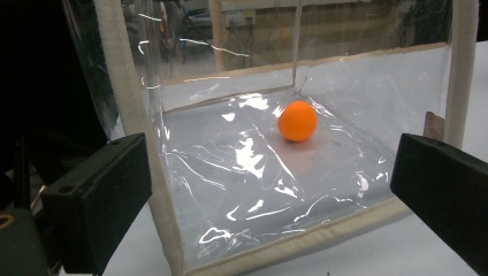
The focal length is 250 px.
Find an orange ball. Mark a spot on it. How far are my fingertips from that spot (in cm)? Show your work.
Where the fingertips would meet: pixel (266, 142), depth ≈ 11.2 cm
Orange ball: pixel (297, 121), depth ≈ 24.5 cm
Forward = object depth − fingertip depth = 24.5 − 11.2 = 13.3 cm
Right of the fingertips ≈ 4.2 cm
Down from the fingertips ≈ -1.9 cm
Total distance = √(forward² + right² + down²) = √(13.3² + 4.2² + (-1.9)²) = 14.1 cm
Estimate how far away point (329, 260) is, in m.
0.151
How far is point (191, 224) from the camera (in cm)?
17.9
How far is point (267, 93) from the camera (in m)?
0.368
